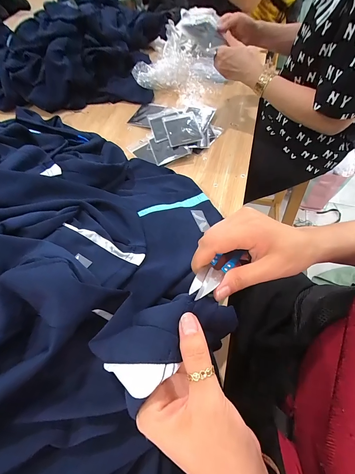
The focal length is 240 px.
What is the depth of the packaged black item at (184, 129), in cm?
64.5
